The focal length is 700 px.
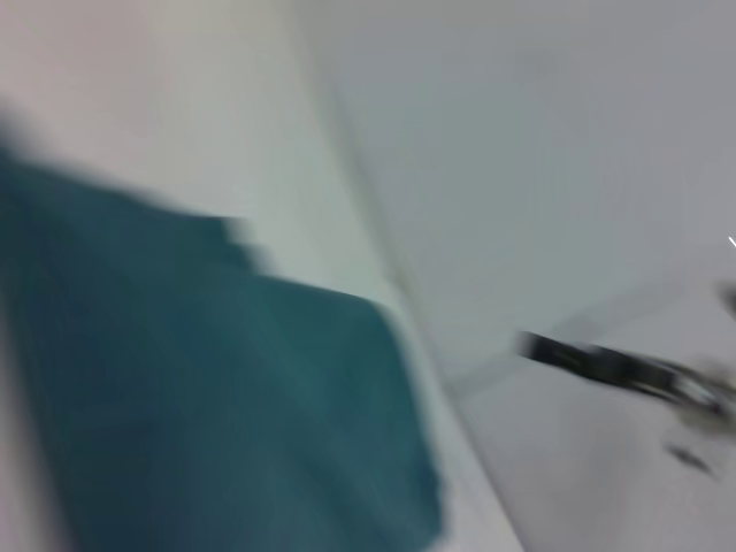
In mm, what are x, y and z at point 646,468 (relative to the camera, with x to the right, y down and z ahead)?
(314, 206, 775)

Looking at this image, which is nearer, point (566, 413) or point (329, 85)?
point (566, 413)

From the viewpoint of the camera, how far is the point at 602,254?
0.836 m

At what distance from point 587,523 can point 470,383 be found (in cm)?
20.1

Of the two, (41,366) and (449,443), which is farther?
(449,443)

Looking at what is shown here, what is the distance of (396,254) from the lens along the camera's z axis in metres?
0.938

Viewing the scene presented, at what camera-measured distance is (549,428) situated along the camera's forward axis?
0.821 m

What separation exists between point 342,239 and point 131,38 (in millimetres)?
372

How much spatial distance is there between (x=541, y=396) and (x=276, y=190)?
39.2 cm

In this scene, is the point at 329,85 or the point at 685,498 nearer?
the point at 685,498

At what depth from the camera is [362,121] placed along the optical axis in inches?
39.25

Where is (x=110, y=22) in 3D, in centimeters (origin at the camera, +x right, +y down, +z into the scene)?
(-20.0, -20.8, 56.8)

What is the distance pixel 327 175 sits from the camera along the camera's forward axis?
0.984m

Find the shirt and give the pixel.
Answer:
[207, 403]

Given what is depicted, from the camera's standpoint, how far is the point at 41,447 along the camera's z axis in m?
0.260

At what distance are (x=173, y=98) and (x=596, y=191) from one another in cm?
51.2

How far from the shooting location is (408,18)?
0.992m

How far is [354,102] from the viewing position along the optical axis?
1.006 meters
